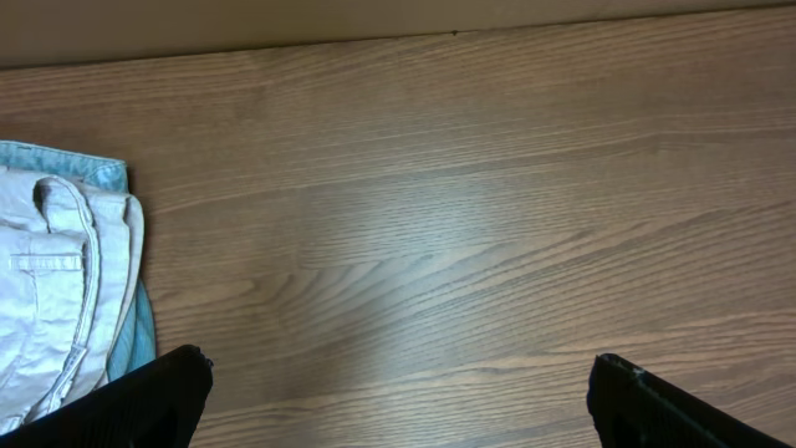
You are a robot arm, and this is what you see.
[request] Tell me how much farther the gripper must advance to line up with the blue cloth at [101, 172]. Answer in inches. Answer in a sentence.
[reply] Along where the gripper points, the separation between its tips and the blue cloth at [101, 172] is 11.1 inches.
[request] What lateral offset separates the blue cloth at [101, 172] from the gripper's fingertips? Answer in inches. Answer in a sentence.
[reply] Centering the tool tip on the blue cloth at [101, 172] calls for a sideways translation of 10.9 inches left.
